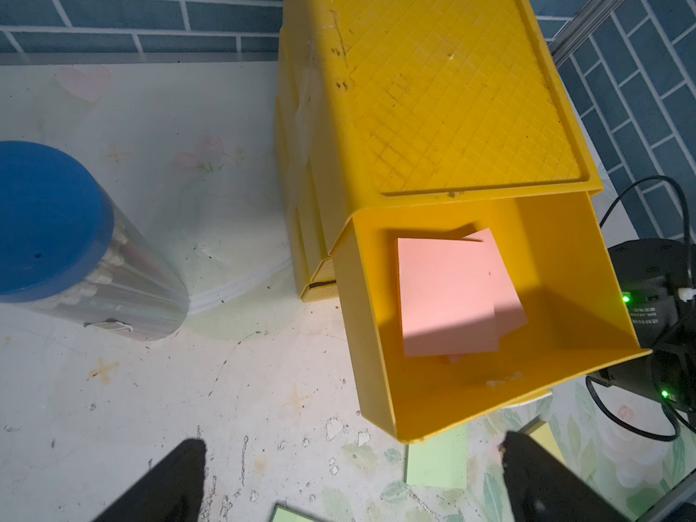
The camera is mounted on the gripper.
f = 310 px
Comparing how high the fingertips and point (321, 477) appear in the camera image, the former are higher.
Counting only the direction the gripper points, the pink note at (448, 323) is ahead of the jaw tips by 11 centimetres.
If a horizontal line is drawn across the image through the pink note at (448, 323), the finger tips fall below it.
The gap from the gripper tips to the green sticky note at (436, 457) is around 32 centimetres.
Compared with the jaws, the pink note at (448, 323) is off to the right.
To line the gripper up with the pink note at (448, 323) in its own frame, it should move 7 centimetres to the right and 5 centimetres down.
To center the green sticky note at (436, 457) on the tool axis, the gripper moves 9 centimetres to the right and 26 centimetres down.
